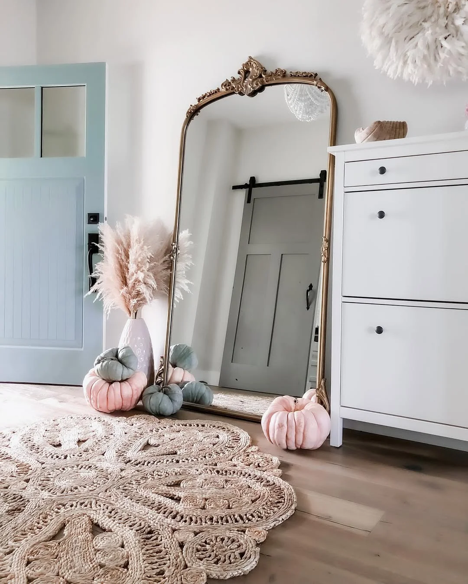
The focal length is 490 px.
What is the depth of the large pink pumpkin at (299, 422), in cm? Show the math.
Edge pixels: (260, 423), (330, 423)
Actual size ≈ 24.8 cm
Size in pixels = 330 − 260 = 70 px
Distance from the camera = focal length × actual size ÷ size in pixels = 490 × 24.8 ÷ 70 = 173.6 cm
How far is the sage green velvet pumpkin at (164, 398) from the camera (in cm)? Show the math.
Edge pixels: (142, 400), (183, 400)
Actual size ≈ 18.4 cm
Size in pixels = 183 − 142 = 41 px
Distance from the camera = focal length × actual size ÷ size in pixels = 490 × 18.4 ÷ 41 = 219.9 cm
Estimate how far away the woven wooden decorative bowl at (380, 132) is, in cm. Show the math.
Edge pixels: (354, 134), (407, 128)
Actual size ≈ 19.6 cm
Size in pixels = √((407 − 354)² + (134 − 128)²) = 53 px
Distance from the camera = focal length × actual size ÷ size in pixels = 490 × 19.6 ÷ 53 = 181.2 cm
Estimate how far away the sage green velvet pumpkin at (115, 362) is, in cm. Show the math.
Edge pixels: (93, 364), (137, 364)
Actual size ≈ 20.0 cm
Size in pixels = 137 − 93 = 44 px
Distance from the camera = focal length × actual size ÷ size in pixels = 490 × 20.0 ÷ 44 = 222.7 cm
